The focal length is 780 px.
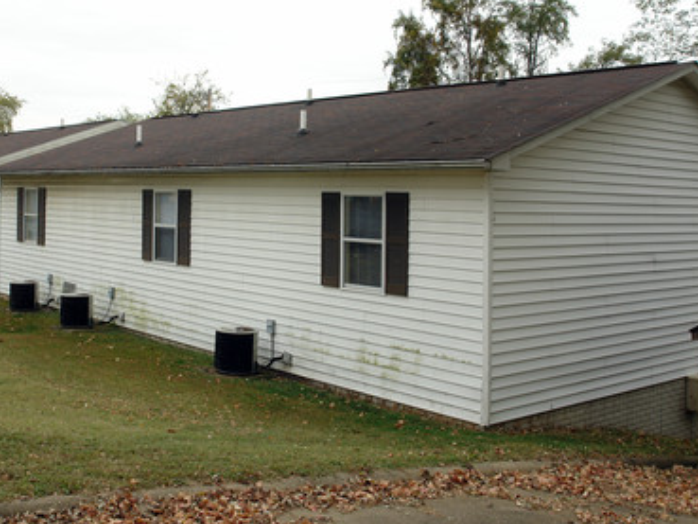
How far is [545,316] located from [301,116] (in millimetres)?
5293

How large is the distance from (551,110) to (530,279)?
223 cm

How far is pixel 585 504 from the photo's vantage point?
6.62 m

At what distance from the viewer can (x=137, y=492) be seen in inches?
219

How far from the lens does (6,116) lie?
71.6m

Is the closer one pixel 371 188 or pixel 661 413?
pixel 371 188

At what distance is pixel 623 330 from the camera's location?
11318mm

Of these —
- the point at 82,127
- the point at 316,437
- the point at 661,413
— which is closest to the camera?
the point at 316,437

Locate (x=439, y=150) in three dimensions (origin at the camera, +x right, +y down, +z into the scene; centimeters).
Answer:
(106, -132, 937)

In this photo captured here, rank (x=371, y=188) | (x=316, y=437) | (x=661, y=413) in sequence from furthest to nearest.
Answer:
(x=661, y=413) → (x=371, y=188) → (x=316, y=437)

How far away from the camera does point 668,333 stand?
1223 centimetres

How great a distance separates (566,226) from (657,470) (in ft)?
10.1

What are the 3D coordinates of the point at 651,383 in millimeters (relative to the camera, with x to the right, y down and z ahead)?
(4366, 1753, 12029)

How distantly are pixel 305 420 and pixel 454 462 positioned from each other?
2518 mm

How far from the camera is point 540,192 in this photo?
9827mm

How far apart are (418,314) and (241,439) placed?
2935mm

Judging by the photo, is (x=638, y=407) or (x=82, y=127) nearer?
(x=638, y=407)

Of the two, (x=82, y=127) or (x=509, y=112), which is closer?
(x=509, y=112)

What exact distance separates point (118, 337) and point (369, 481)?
890cm

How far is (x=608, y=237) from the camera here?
433 inches

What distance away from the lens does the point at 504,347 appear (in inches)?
371

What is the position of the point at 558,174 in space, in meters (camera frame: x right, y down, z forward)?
(2.60, -1.10, 10.12)

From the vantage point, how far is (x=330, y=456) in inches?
285
